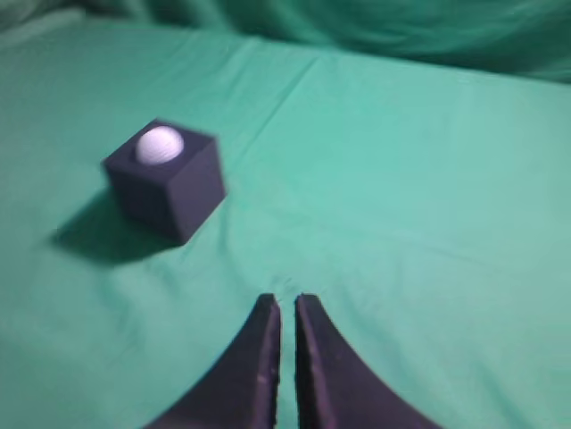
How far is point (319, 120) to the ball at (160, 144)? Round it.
Roughly 24cm.
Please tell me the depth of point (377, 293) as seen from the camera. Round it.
Roughly 39cm from the viewpoint.
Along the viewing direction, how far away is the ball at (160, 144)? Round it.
The camera is 41cm from the ball at (160, 144).
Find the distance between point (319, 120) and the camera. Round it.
Approximately 58cm.
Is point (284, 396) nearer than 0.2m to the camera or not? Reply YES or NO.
NO
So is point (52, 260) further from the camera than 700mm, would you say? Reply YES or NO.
NO
